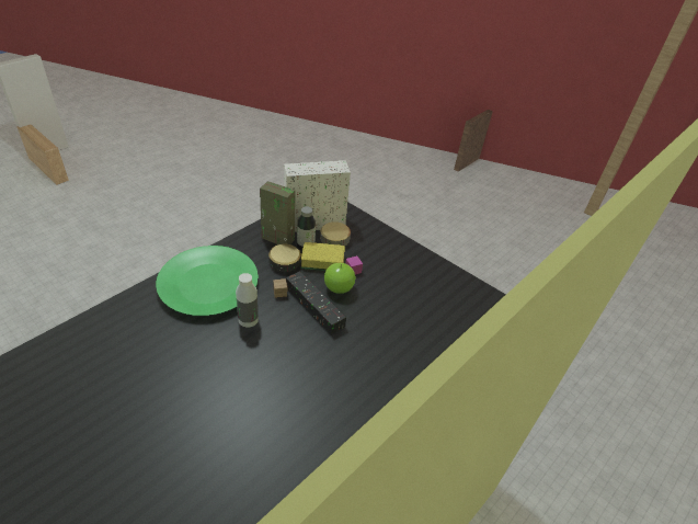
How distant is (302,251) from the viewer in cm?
137.4

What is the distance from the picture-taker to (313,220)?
1.385 m

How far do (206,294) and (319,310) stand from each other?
0.295 m

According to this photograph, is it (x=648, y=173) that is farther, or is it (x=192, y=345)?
(x=192, y=345)

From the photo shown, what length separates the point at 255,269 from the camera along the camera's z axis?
1.326 meters

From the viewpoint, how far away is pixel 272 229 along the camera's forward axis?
1.415m

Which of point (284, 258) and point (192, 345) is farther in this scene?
point (284, 258)

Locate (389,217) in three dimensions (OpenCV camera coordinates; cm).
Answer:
(22.5, -25.2, 294.1)

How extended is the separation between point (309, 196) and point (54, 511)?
0.933 meters

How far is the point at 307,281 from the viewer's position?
50.81 inches

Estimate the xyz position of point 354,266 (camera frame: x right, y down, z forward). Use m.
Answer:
(0.013, 0.013, 1.354)

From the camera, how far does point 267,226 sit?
1.415 metres

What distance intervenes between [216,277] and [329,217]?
1.229 feet

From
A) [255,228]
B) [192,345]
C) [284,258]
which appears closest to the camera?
[192,345]

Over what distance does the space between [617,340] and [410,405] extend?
7.454 ft

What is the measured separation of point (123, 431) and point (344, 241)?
747 mm

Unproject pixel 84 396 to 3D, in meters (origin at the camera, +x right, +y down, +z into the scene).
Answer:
(-0.553, 0.282, 1.023)

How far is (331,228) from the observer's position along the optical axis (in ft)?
4.786

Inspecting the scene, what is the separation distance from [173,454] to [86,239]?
6.590ft

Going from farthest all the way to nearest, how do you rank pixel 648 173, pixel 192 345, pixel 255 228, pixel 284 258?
pixel 255 228
pixel 284 258
pixel 192 345
pixel 648 173

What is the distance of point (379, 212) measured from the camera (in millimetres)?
2974

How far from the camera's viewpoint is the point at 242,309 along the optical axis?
3.825ft
